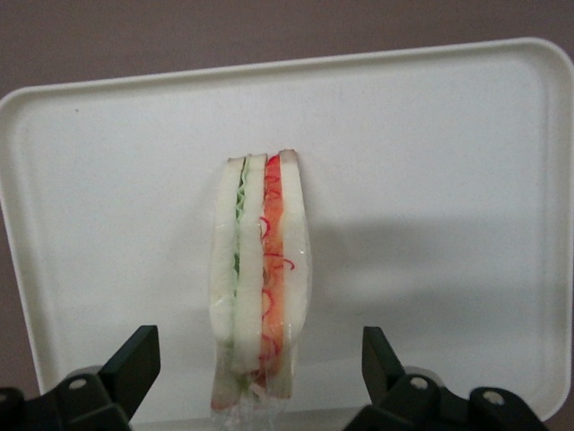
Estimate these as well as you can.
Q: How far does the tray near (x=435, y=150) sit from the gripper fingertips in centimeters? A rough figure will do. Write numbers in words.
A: sixteen centimetres
